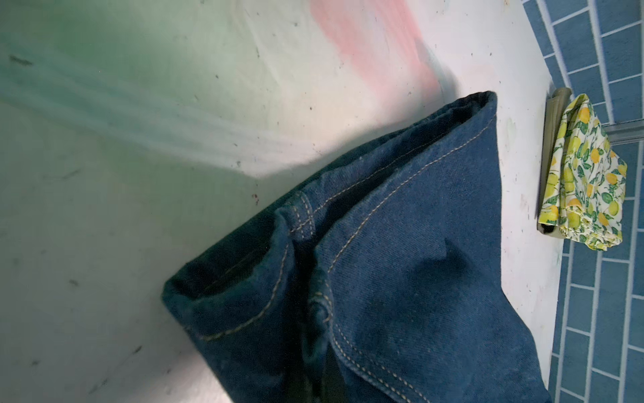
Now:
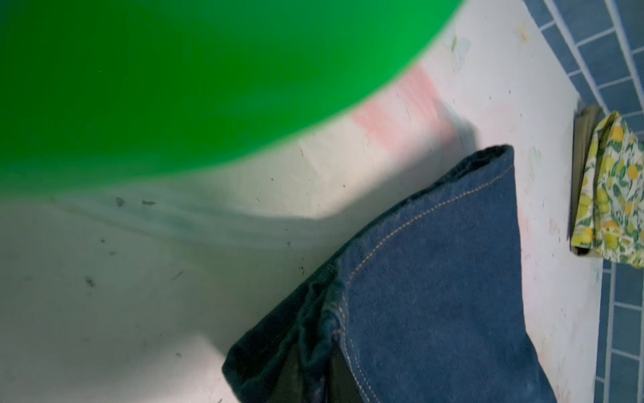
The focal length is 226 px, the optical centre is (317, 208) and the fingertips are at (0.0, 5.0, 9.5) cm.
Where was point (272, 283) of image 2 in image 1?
[215, 208]
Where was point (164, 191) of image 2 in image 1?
[50, 52]
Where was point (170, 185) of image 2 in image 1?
[59, 44]
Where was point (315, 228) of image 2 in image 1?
[273, 151]
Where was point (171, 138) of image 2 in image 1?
out of view
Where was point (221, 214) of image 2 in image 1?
[139, 103]
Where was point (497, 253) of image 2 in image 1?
[481, 206]
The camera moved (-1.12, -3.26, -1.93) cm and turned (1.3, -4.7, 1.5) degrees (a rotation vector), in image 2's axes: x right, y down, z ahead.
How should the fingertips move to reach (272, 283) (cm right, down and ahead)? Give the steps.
In image 1: (215, 208)
Lens distortion: small, but non-square pixels can throw off triangulation
Estimated depth ~ 11.5 cm
Right of the camera ~ -2.3 cm
Down from the camera ~ 3.6 cm
Offset = (right, down, depth) - fingertips = (-2.3, 3.6, 11.5) - (0.0, 5.0, 9.5) = (-2.3, -1.4, 2.0) cm
Would closing now pinch that exact spot? no
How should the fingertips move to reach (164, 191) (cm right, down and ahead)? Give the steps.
In image 1: (50, 52)
Lens distortion: small
Corrected for the turn = (50, 52) rotated by (-1.3, 4.7, -1.5) degrees = (90, 78)
Disparity in y = 78 - 191 = -113 px
Pixels from centre = 78 - 208 = -130 px
Depth = (focal length * move down - pixels from centre * move ahead) / disparity = (226 * (-3.26) - (-130) * (-1.93)) / (-113) = (-736.76 - 250.9) / (-113) = -987.66 / (-113) = 8.7 cm
Right of the camera = (x - centre x) * depth / focal length = (164 - 317) * 8.7 / 226 = -5.9 cm
Down from the camera = (y - centre y) * depth / focal length = (191 - 208) * 8.7 / 226 = -0.7 cm
Offset = (right, down, depth) - fingertips = (-5.9, -0.7, 8.7) - (0.0, 5.0, 9.5) = (-5.9, -5.7, -0.8) cm
Would closing now pinch that exact spot? no
